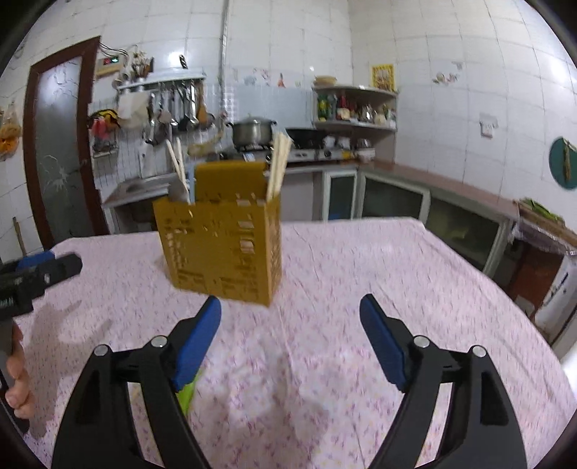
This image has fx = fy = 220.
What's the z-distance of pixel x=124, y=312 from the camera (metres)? 0.23
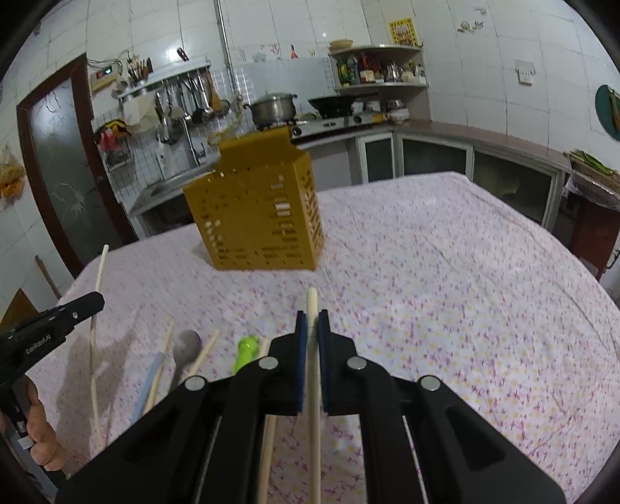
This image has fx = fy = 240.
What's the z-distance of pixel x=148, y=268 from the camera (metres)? 0.37
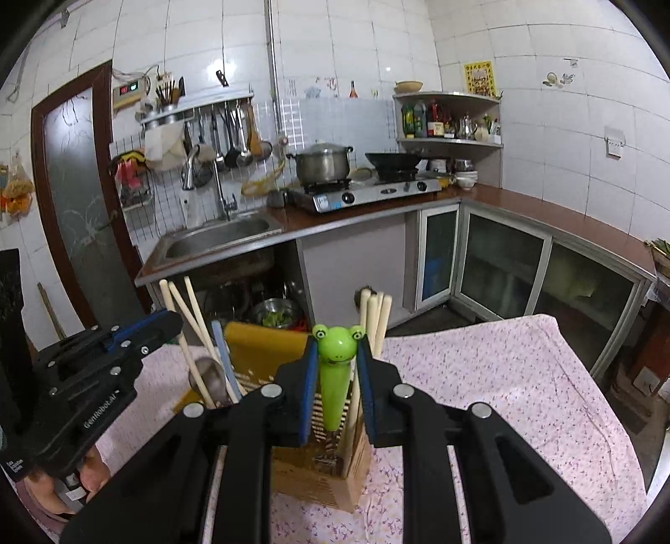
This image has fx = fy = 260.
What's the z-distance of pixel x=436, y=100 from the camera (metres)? 1.30
